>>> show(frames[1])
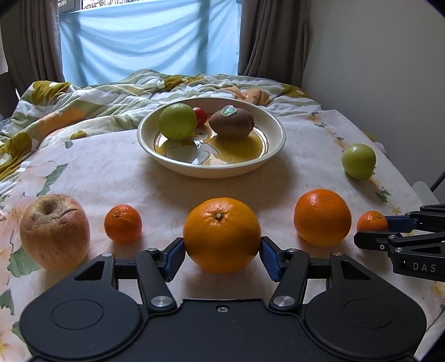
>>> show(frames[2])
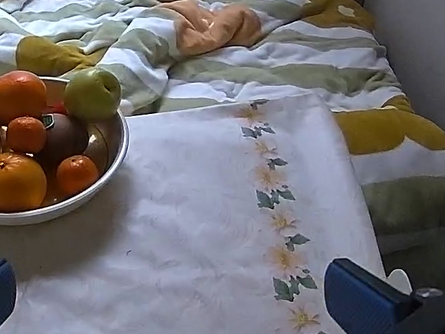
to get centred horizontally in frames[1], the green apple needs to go left.
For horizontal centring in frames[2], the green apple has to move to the right.
